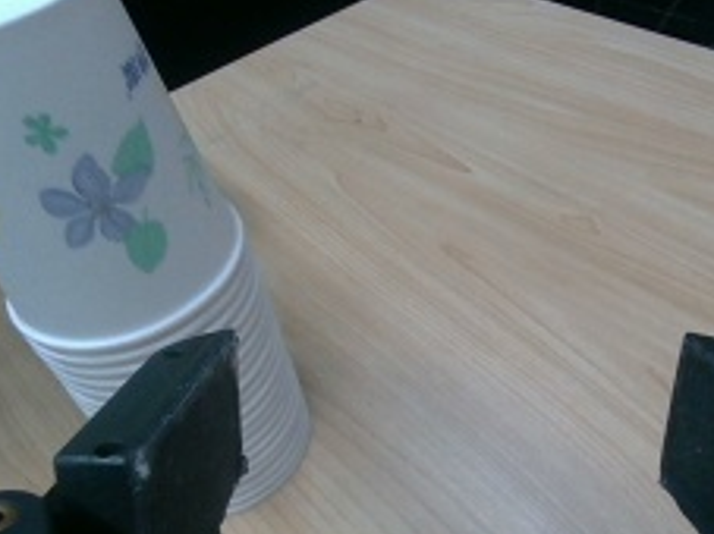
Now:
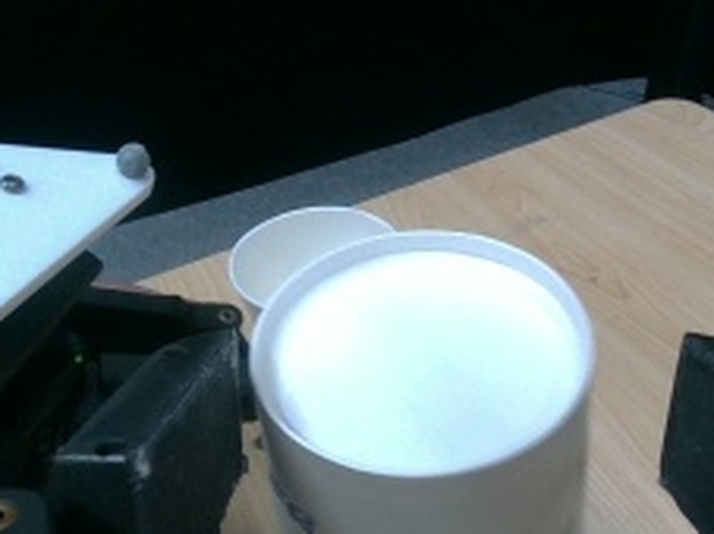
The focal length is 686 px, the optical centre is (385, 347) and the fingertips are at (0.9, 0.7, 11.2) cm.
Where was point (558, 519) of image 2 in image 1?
[122, 109]
